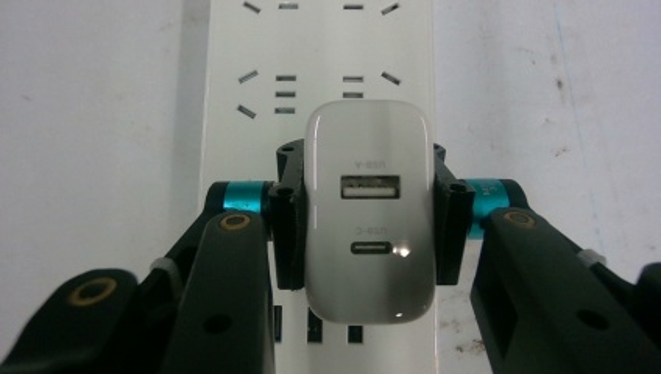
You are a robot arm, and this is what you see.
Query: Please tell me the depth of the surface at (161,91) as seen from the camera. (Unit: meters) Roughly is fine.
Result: 0.16 m
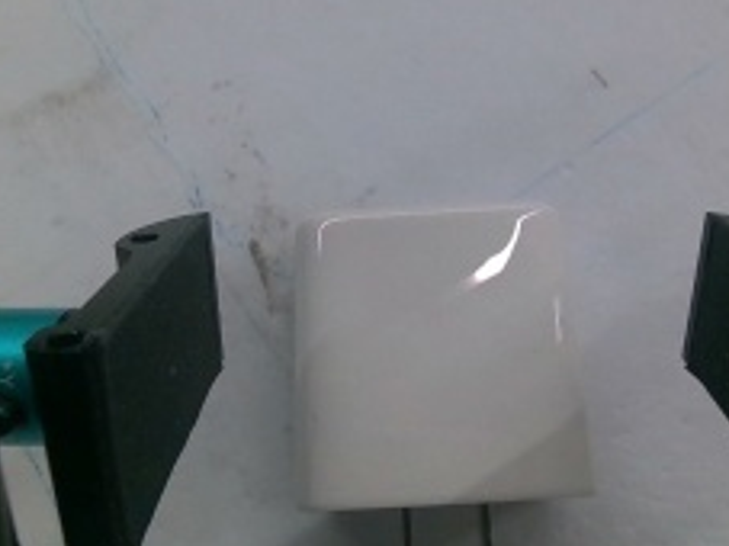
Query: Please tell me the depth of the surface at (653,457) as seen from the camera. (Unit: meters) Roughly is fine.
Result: 0.13 m
